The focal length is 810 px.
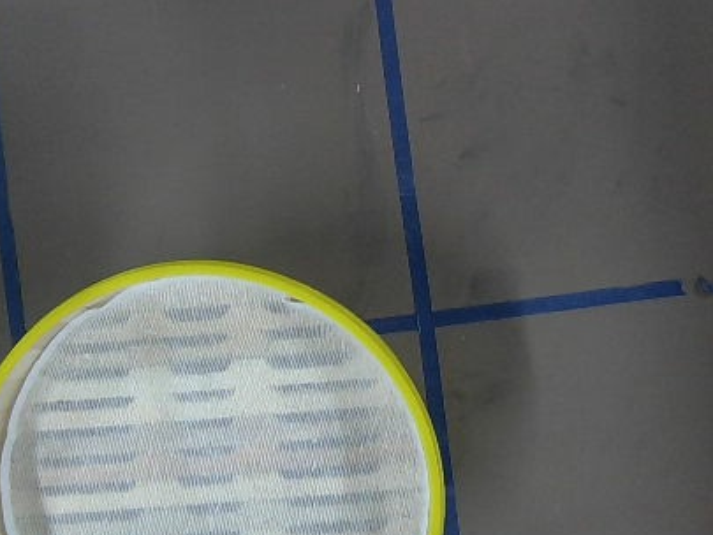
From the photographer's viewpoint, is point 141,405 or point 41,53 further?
point 41,53

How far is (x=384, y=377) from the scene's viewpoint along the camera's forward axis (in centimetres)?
39.4

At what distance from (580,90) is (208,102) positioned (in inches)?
8.75

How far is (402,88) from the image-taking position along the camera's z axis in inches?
19.35

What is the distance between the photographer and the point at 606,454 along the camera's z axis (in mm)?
482

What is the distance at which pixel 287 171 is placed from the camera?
0.492m

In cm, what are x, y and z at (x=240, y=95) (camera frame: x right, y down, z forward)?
(-7.0, -10.3, 49.4)

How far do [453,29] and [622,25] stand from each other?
0.100m

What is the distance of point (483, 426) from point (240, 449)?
0.158 m

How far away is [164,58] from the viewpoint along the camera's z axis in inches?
19.52

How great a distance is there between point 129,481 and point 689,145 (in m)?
0.369

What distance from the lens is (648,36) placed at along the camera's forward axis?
0.488 meters

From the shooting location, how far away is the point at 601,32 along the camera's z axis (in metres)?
0.489

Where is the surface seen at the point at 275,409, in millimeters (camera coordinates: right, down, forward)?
(-40, 70, 402)

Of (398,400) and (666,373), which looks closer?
(398,400)

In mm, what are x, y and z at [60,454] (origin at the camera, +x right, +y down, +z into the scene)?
(-148, 94, 405)

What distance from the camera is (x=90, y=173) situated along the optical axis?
0.496 m

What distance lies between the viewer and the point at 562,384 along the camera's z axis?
0.484 m

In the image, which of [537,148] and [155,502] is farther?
[537,148]

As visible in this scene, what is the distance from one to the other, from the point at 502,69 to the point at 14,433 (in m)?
0.336

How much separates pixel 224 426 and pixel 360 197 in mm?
164
